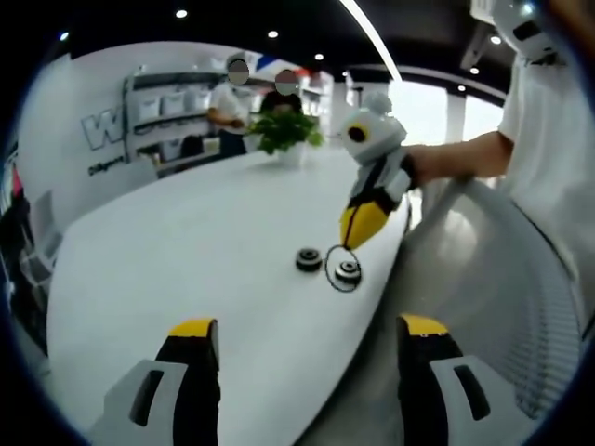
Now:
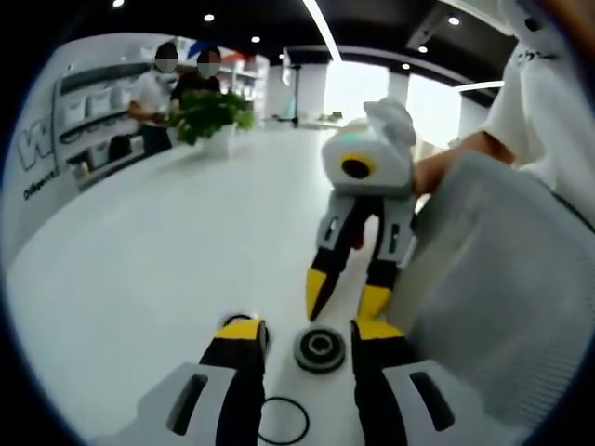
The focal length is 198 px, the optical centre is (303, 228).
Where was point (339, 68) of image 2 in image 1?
[400, 88]
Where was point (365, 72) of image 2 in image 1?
[425, 92]
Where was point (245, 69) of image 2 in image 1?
[311, 85]
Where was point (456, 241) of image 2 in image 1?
[439, 226]
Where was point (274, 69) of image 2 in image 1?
[338, 85]
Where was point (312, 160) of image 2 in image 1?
hidden
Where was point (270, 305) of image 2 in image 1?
[325, 250]
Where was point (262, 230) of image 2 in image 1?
[325, 217]
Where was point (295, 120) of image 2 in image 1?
hidden
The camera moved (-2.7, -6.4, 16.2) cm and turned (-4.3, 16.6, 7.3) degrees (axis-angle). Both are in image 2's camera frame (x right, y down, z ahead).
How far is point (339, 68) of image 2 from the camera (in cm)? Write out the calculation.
In image 1: (400, 88)
Lens distortion: too large to triangulate
Estimated depth: about 379.6 cm
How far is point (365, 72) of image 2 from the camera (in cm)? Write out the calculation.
In image 1: (425, 92)
Lens distortion: too large to triangulate
Estimated depth: about 369.3 cm
